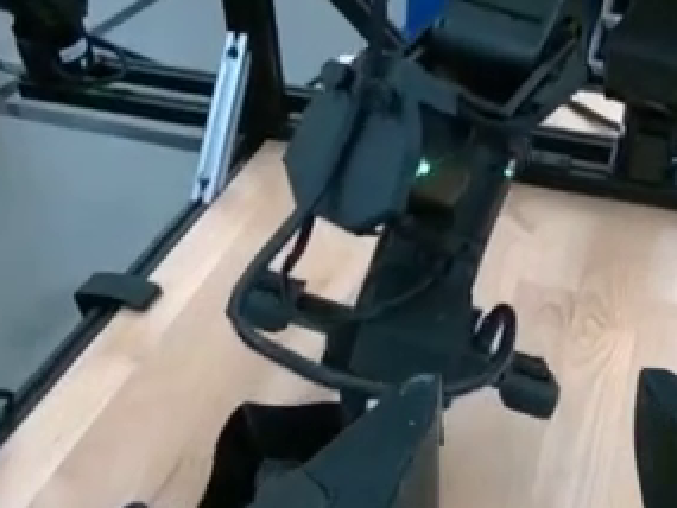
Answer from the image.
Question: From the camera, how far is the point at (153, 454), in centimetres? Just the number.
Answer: 49.8

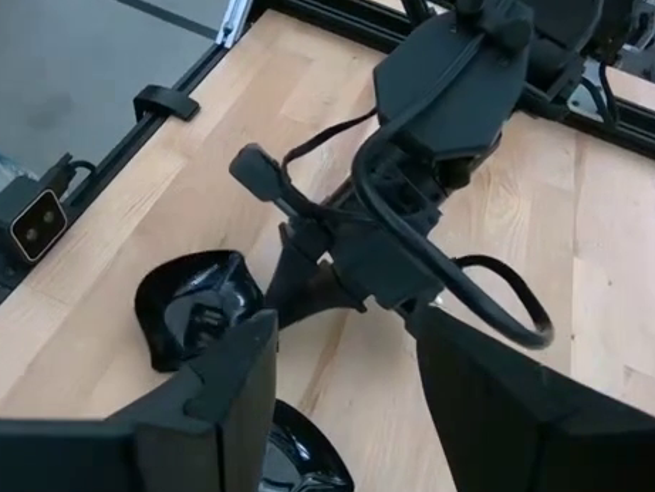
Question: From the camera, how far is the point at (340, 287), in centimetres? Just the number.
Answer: 29.4

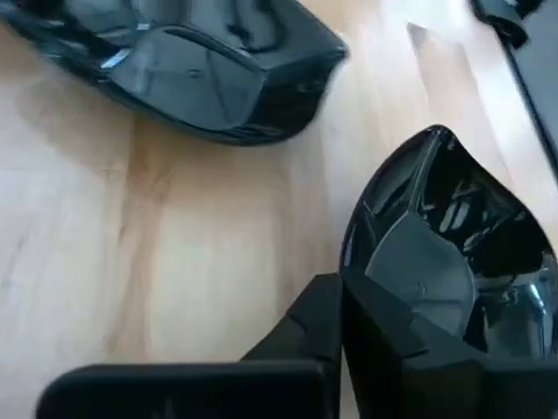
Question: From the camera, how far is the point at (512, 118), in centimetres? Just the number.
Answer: 22.6

